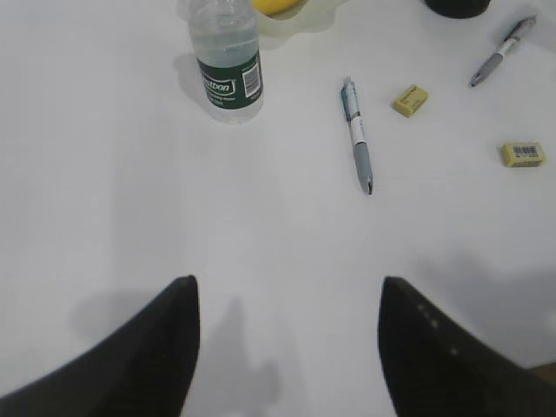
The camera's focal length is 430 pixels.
I need the distance between the fingertips and the pen near 350,102.
(A) 16.5 centimeters
(B) 8.0 centimeters
(C) 34.3 centimeters
(D) 71.2 centimeters
C
Hey, is the hand aimed at the bottle near 222,25 to within about 4 centimeters?
(A) No
(B) Yes
A
how far forward along the gripper's axis is the bottle near 222,25 relative to the finger tips
(A) 7.9 centimeters
(B) 14.6 centimeters
(C) 27.2 centimeters
C
